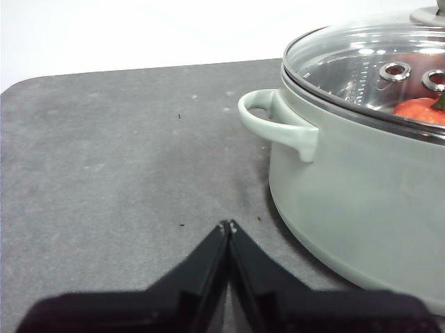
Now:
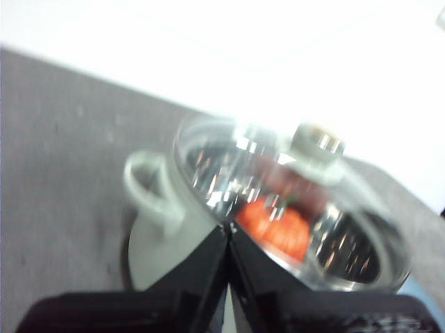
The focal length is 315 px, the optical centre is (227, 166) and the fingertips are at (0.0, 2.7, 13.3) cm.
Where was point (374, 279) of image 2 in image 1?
out of view
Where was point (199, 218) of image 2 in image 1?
[339, 126]
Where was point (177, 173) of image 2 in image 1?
[296, 89]
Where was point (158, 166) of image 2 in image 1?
[273, 96]
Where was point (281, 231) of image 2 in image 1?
out of view
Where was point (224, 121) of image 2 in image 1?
[328, 27]
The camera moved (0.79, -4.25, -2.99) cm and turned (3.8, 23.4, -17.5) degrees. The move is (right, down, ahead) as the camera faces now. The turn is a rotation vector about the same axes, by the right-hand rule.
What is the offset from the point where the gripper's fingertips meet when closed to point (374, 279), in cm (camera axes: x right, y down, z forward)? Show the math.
In image 1: out of view, so can't triangulate
Depth ≈ 27.6 cm
Right of the camera ≈ 12.7 cm
Down from the camera ≈ 9.8 cm
Offset = (right, down, depth) − fingertips = (12.7, 9.8, 27.6) − (0.0, 2.7, 13.3) = (12.7, 7.1, 14.3) cm
Would the fingertips close on that exact spot? no
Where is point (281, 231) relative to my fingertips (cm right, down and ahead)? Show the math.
In image 1: out of view, so can't triangulate
Depth ≈ 31.5 cm
Right of the camera = (x − centre x) × depth / focal length = (281 − 227) × 31.5 / 315 = 5.4 cm
Down from the camera = (y − centre y) × depth / focal length = (231 − 166) × 31.5 / 315 = 6.5 cm
Offset = (right, down, depth) − fingertips = (5.4, 6.5, 31.5) − (0.0, 2.7, 13.3) = (5.4, 3.8, 18.2) cm
Would the fingertips close on that exact spot? no
